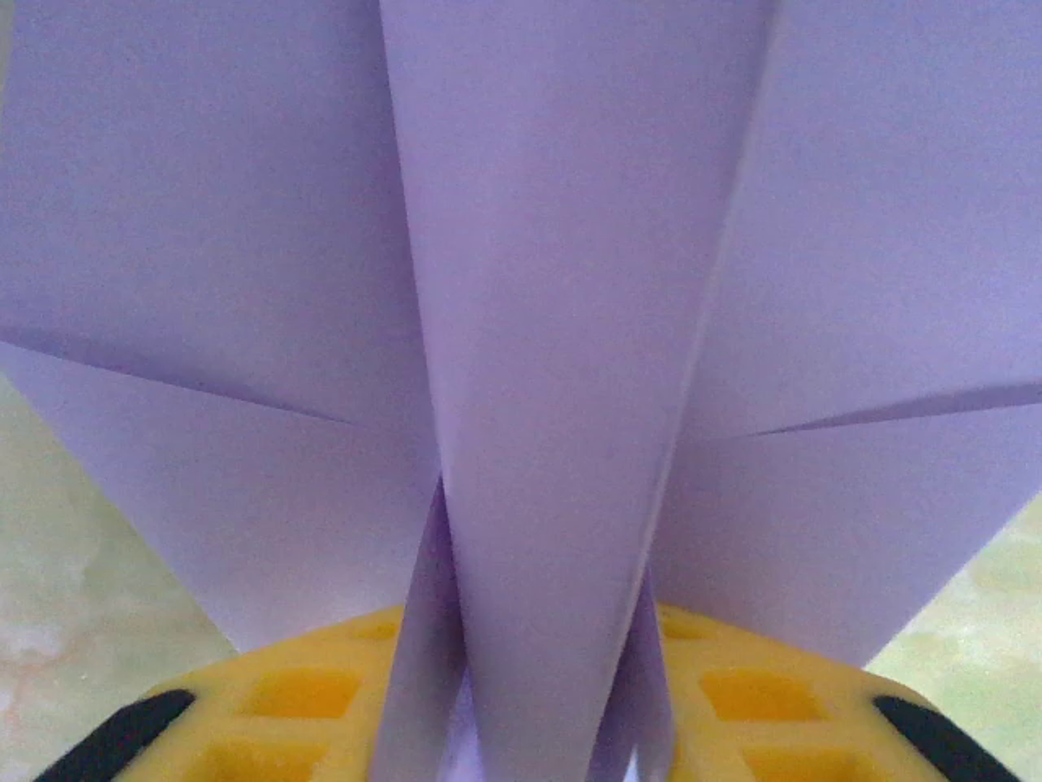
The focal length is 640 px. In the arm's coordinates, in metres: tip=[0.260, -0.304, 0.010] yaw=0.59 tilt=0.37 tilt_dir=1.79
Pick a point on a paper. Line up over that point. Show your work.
Paper: at (790, 188)
Going straight down, the gripper lands at: (528, 590)
Offset right in the picture ≈ 0.033 m
Offset up in the picture ≈ 0.058 m
Picture right, in the arm's axes = (cos(yaw), sin(yaw)) = (cos(0.59), sin(0.59)) = (0.831, 0.556)
Picture up, in the arm's axes = (-sin(yaw), cos(yaw)) = (-0.556, 0.831)
Move = offset right × picture right + offset up × picture up = 0.033 × (0.831, 0.556) + 0.058 × (-0.556, 0.831) = (-0.005, 0.067) m
New position = tip + move = (0.260, -0.304) + (-0.005, 0.067) = (0.255, -0.237) m
Length of the move = √((-0.005)² + 0.067²) = 0.067 m
Lined up to begin with (within 0.02 m)? 0.067 ≥ 0.02, so no
